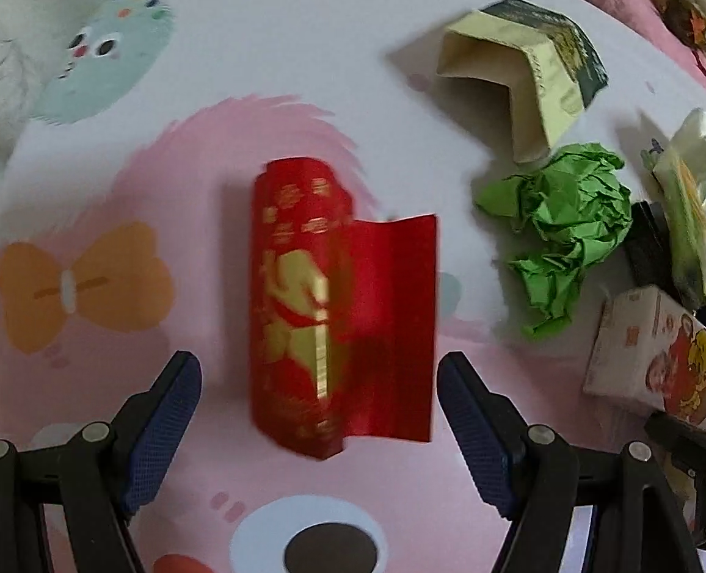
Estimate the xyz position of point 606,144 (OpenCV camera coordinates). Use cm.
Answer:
(16.4, -8.5, 18.6)

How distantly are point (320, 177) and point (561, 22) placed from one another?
6.61 inches

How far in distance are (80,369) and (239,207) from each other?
10.5 cm

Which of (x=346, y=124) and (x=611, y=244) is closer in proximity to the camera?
(x=611, y=244)

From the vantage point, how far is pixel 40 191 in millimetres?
142

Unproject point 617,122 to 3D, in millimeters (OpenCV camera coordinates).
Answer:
(186, -106, 192)

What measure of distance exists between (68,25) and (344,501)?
1.093 ft

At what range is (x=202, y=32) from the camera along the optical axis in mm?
166

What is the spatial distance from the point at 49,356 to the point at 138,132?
0.120 metres

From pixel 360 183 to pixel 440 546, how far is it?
171mm

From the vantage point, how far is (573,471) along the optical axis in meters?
0.064

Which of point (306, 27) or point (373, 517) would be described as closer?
point (373, 517)

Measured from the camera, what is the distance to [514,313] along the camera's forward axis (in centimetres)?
16.1

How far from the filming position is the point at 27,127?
0.476 feet

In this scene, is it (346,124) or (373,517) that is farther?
(346,124)

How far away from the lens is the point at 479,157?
0.560 feet

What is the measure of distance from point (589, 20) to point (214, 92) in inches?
12.24

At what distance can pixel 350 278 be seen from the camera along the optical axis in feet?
0.442

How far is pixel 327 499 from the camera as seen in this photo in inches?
5.47

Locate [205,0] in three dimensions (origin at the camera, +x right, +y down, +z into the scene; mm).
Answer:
(-88, -177, 170)

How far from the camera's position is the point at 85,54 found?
0.512ft
